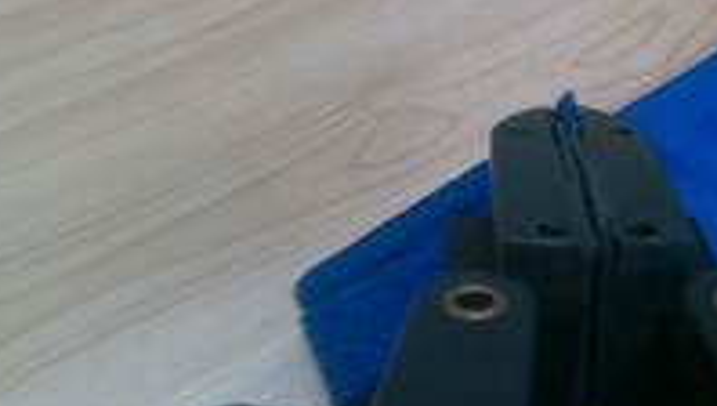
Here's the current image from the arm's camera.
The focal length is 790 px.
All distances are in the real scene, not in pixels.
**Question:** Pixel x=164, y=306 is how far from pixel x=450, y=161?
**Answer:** 7.9 cm

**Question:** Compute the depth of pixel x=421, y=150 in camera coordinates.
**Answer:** 21.1 cm

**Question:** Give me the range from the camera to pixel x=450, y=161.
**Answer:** 21.0 cm

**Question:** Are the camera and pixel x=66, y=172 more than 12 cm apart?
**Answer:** yes

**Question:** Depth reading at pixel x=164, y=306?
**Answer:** 19.9 cm

